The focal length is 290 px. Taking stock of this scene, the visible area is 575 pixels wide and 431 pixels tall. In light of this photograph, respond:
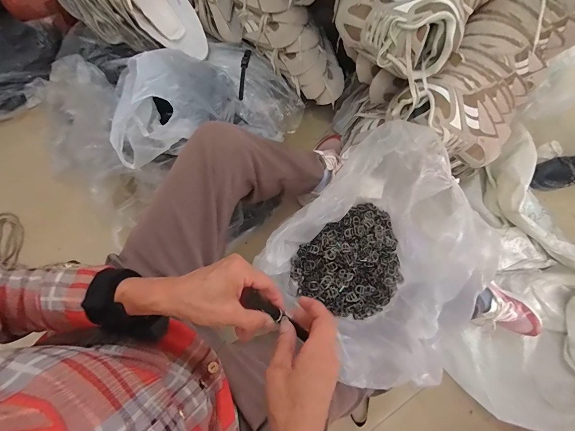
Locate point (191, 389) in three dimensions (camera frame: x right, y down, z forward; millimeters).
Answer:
(-102, 185, 307)

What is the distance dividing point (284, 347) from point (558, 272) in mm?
897

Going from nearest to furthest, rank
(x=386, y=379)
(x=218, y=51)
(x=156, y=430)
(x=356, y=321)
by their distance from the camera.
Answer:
(x=156, y=430) < (x=386, y=379) < (x=356, y=321) < (x=218, y=51)

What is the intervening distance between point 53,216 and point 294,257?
2.348 feet

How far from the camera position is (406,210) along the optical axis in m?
0.527

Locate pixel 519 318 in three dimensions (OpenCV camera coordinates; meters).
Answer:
(0.583, 0.260, 0.729)

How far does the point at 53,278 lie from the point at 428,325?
541 mm

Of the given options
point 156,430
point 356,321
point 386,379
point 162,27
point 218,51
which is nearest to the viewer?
point 156,430

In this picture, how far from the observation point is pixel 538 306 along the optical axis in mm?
808

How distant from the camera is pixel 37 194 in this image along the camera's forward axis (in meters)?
0.822

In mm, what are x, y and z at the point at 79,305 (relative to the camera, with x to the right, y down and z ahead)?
(-200, 87, 280)

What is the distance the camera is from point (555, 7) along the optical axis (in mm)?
563

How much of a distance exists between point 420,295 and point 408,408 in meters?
0.463

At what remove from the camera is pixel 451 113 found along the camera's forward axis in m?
0.554

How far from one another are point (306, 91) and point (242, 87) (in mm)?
172

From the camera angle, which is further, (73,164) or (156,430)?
(73,164)

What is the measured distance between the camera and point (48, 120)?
750 mm

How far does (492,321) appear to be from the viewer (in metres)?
0.728

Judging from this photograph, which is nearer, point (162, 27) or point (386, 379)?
point (386, 379)

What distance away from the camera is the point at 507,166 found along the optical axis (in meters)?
0.768

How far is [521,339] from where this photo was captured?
776 mm

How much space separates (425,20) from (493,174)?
51.4 centimetres

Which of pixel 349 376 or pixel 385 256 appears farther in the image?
pixel 385 256
